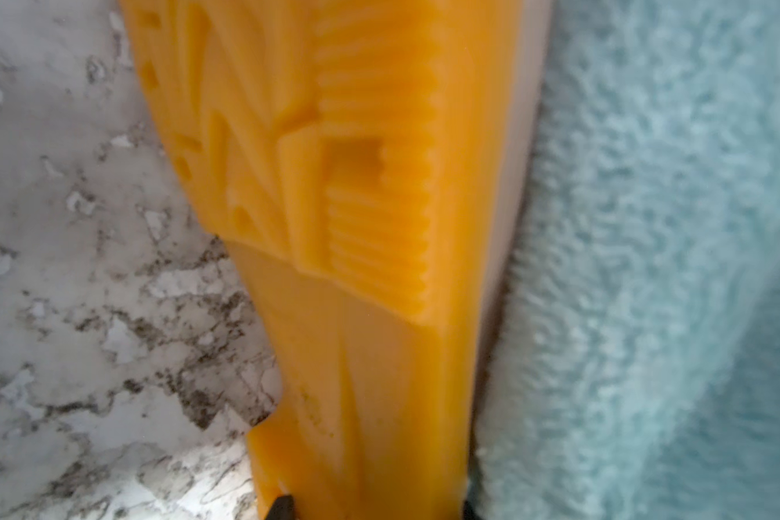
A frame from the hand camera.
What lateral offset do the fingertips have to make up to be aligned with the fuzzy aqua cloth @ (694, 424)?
Right by 5 cm.
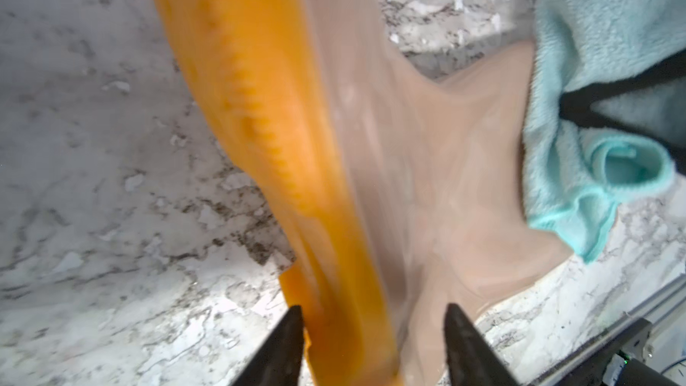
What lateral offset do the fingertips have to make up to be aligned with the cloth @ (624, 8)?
Right by 13 cm.
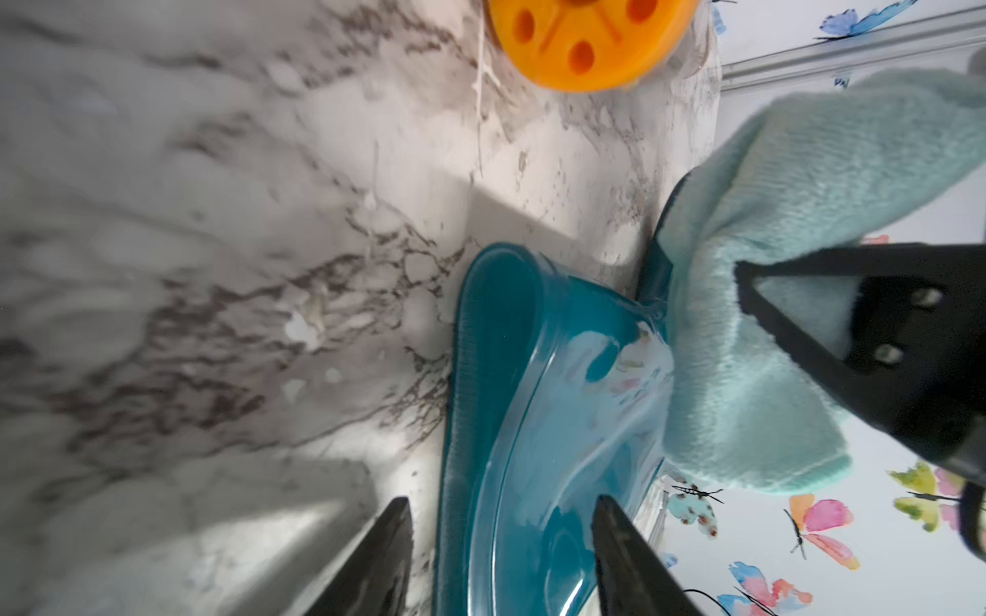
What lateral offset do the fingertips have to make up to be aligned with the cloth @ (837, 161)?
Right by 12 cm.
